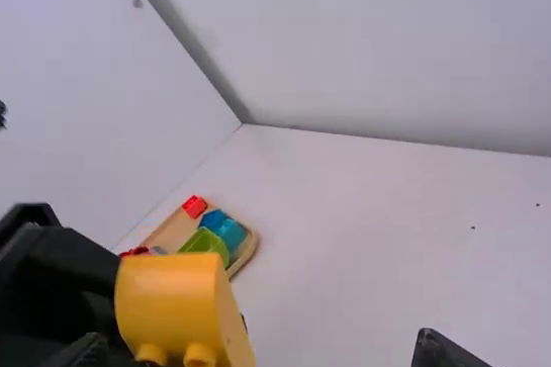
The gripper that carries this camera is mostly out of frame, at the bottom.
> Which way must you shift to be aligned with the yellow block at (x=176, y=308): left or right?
left
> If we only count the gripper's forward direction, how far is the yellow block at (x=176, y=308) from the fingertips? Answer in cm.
2.1
